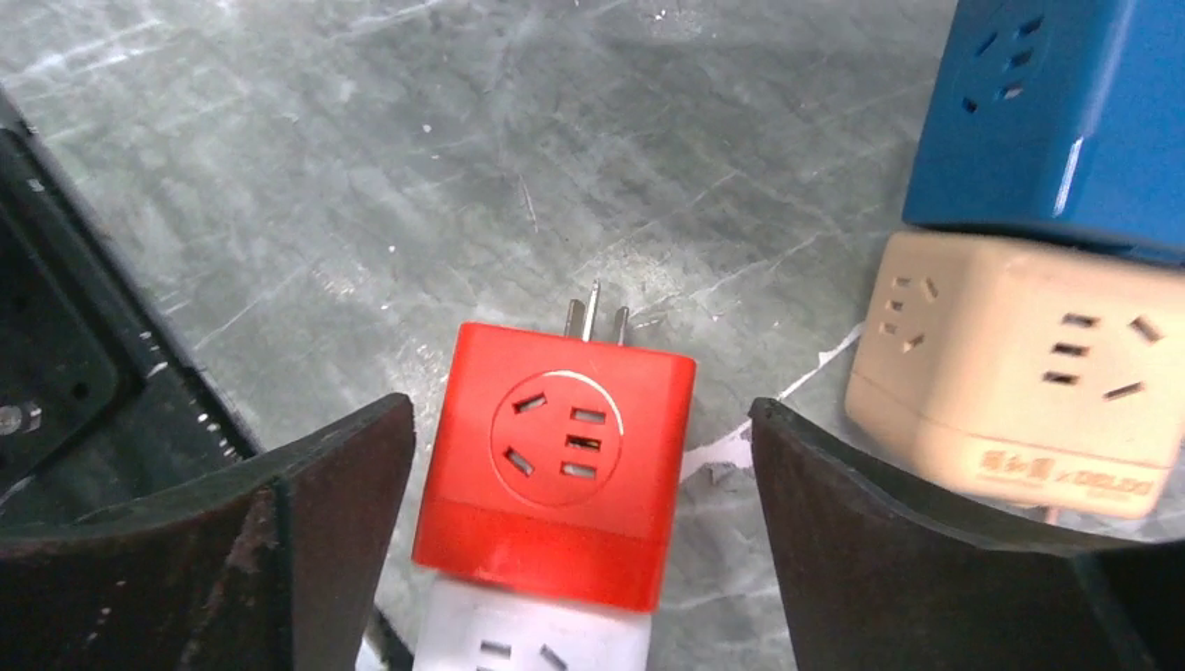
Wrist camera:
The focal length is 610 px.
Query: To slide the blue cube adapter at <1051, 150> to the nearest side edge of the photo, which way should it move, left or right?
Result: right
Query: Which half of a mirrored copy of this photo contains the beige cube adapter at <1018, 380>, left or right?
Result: left
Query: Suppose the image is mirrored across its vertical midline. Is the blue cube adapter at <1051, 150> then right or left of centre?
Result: left
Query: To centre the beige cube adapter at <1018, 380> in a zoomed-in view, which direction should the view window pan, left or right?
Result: right
